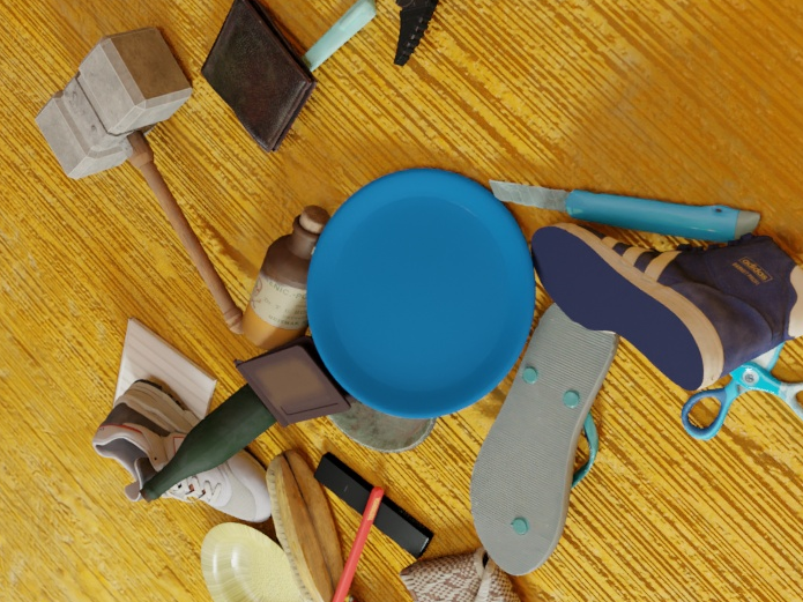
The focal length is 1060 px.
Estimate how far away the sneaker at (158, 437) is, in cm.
125.0
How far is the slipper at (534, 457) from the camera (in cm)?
96.0
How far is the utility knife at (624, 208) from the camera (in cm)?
84.5
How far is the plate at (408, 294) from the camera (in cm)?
96.2
